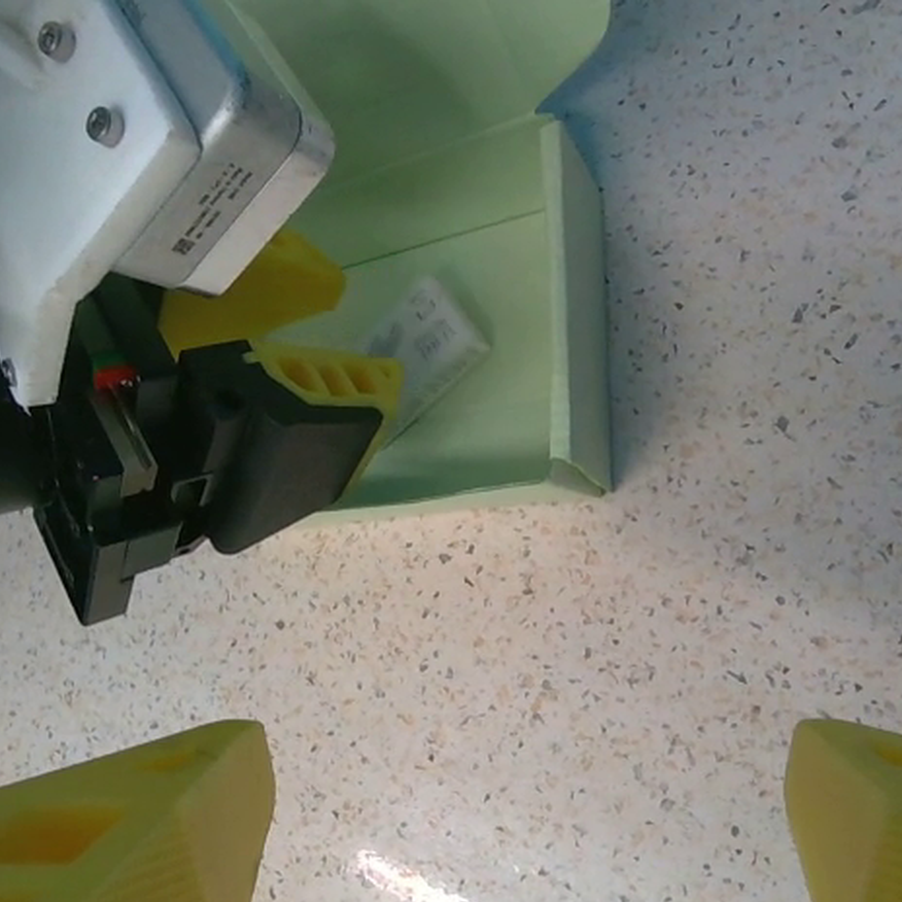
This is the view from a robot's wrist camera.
Relative to the camera, the staple box at (428, 333) sits at a depth of 0.258 metres.
The side offset from the fingertips to the staple box at (428, 333) works out to 0.032 metres to the left.
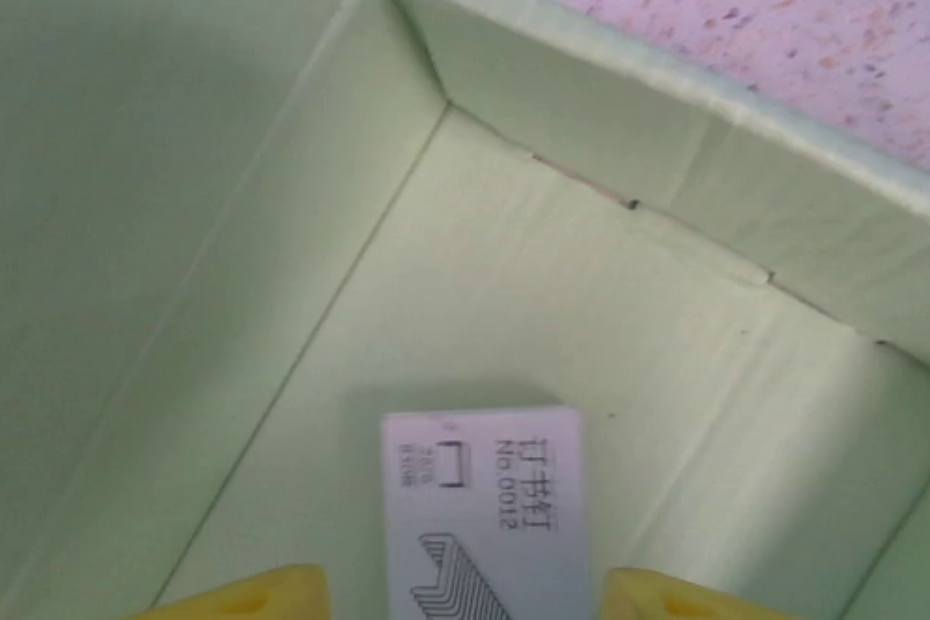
Relative to the camera, the small white staple box at (492, 579) sits at a depth of 0.108 metres.
The side offset from the fingertips to the small white staple box at (492, 579) works out to 0.004 metres to the right.
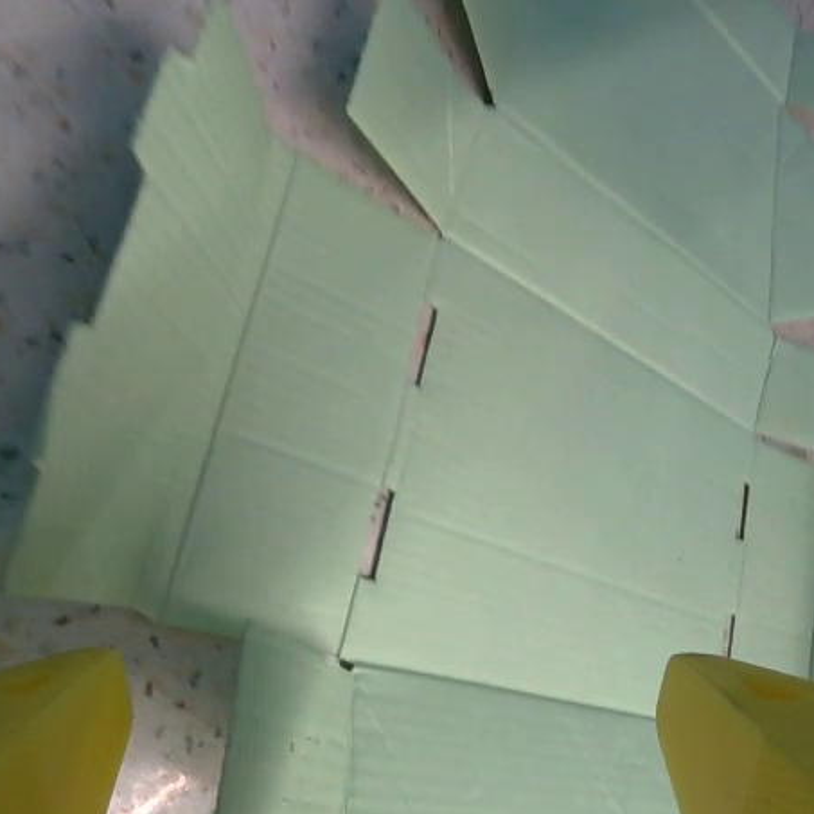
Relative to the camera, the paper box at (527, 505) sits at a depth of 0.178 metres.
The side offset from the fingertips to the paper box at (527, 505) works out to 0.034 metres to the right.
